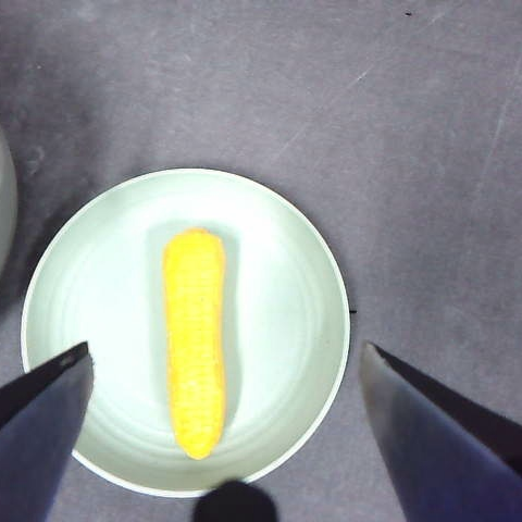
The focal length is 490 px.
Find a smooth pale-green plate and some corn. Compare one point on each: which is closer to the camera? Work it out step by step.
Smooth pale-green plate: pixel (295, 273), depth ≈ 32.9 cm
Corn: pixel (195, 340), depth ≈ 28.6 cm
Depths: 28.6 < 32.9
Closer to the camera: corn
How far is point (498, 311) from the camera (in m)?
0.327
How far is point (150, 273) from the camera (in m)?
0.333
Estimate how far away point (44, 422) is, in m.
0.101
